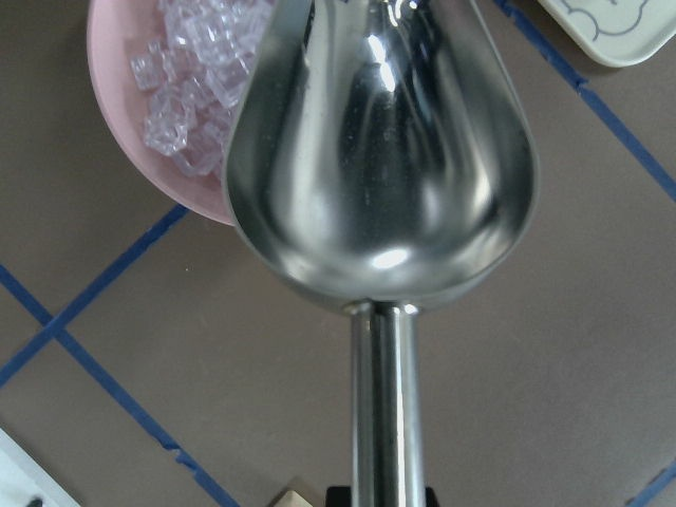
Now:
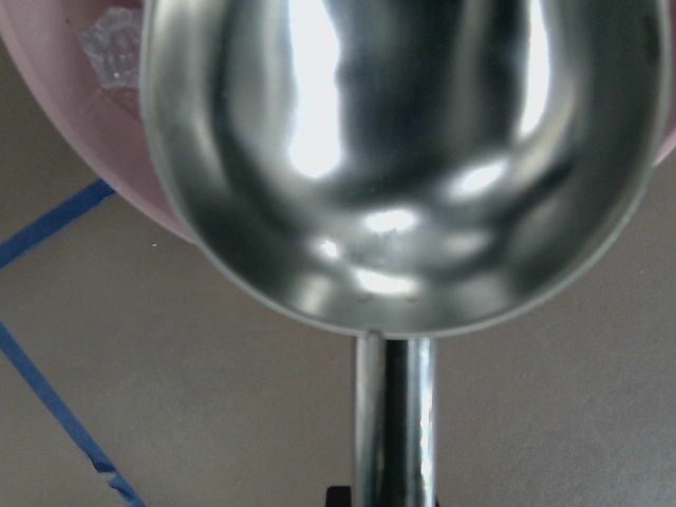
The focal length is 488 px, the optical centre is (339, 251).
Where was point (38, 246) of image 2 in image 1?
[107, 287]
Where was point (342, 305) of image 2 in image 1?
moved
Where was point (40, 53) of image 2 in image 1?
[129, 141]
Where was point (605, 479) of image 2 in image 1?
[530, 367]
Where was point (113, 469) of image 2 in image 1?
[178, 447]
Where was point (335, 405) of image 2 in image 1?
[329, 356]
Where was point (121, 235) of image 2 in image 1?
[163, 267]
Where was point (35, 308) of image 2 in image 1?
[109, 333]
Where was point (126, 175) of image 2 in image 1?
[181, 193]
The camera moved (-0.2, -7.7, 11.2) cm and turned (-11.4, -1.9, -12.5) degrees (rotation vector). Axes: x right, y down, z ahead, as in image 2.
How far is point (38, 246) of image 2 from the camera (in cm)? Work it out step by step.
In image 1: (107, 287)
Lens distortion: small
Without the rotation = (107, 287) rotated by (11.4, 1.9, 12.5) degrees = (131, 141)
Disparity in y = 141 - 246 = -105 px
Pixels from centre = 141 - 251 = -110 px
Depth = (focal length × move down - pixels from centre × move ahead) / disparity = (488 × (-7.7) - (-110) × 11.2) / (-105) = (-3757.6 - (-1232)) / (-105) = -2525.6 / (-105) = 24.1 cm
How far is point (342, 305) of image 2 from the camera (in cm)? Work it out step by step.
In image 1: it moved, so can't triangulate
Depth ≈ 10.6 cm
